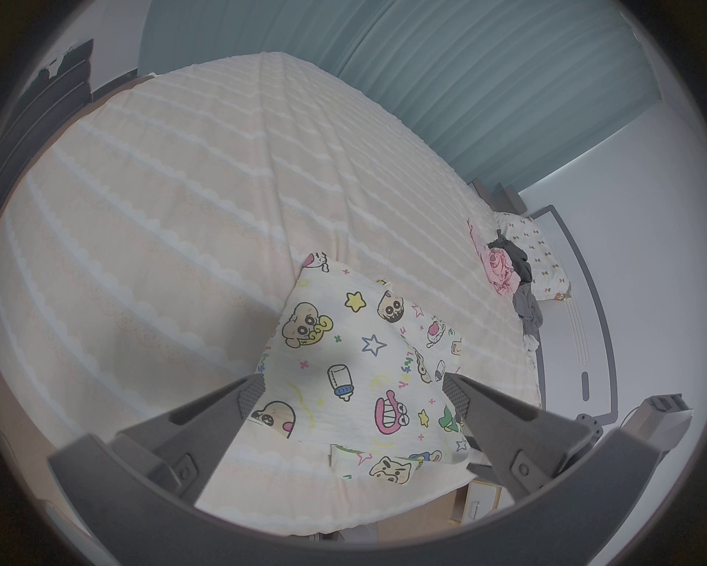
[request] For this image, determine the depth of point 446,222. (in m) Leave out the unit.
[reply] 0.562
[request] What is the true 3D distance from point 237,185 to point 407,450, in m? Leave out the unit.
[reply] 0.398
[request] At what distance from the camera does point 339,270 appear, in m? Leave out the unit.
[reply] 0.222
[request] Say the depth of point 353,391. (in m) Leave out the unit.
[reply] 0.174
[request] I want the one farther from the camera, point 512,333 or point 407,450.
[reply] point 512,333
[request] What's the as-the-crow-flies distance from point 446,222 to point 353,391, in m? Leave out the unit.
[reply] 0.575
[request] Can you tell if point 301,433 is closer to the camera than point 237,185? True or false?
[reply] true
